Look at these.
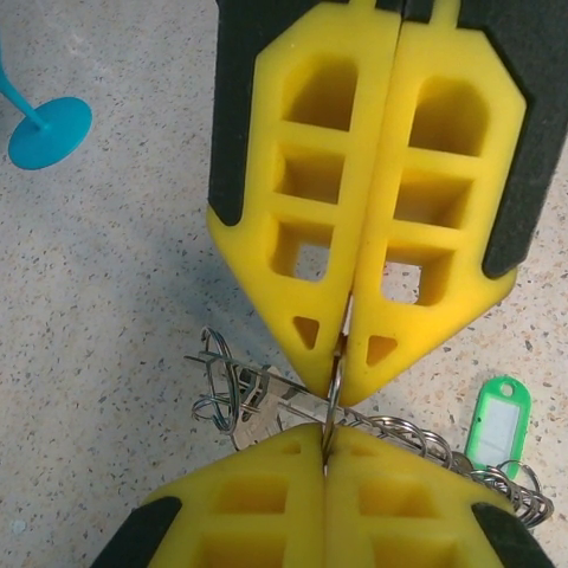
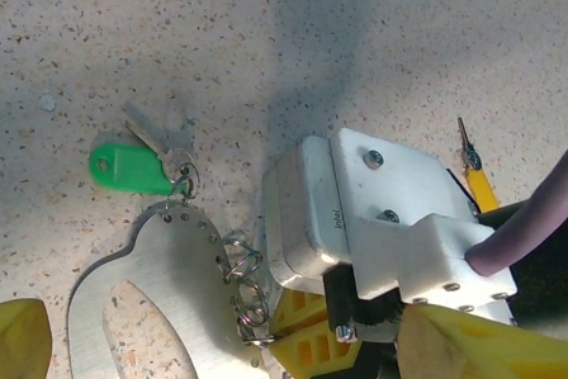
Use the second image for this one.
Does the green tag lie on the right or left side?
left

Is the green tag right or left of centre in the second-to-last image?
right

